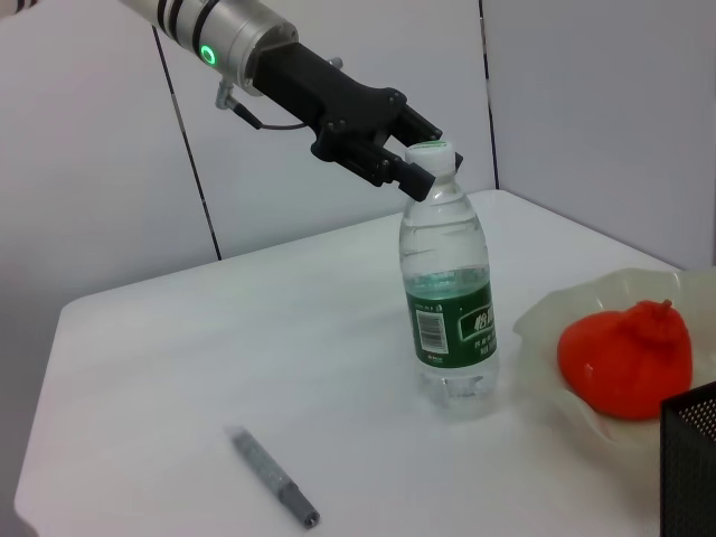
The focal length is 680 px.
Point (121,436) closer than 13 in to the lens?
no

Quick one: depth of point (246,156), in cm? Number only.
84.8

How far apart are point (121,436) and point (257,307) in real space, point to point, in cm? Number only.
22.1

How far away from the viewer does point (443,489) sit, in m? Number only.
0.429

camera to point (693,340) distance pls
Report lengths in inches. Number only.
19.9

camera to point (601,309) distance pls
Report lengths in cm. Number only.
52.2

